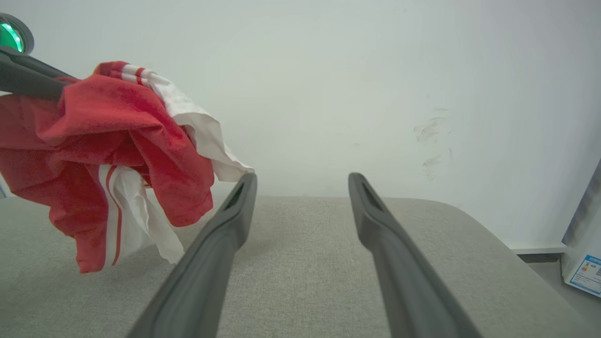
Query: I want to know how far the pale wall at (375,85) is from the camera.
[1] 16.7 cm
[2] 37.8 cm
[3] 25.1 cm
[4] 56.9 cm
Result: 4
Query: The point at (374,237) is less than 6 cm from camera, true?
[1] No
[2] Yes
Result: 1
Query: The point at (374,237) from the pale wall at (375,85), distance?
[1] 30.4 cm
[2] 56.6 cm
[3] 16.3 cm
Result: 2
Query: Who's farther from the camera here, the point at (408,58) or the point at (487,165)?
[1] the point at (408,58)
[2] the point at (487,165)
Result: 2
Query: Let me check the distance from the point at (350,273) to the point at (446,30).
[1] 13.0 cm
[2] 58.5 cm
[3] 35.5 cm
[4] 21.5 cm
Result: 2
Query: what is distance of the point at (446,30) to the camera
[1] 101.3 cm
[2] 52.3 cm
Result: 2
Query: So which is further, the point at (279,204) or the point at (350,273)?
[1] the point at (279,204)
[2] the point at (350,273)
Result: 1
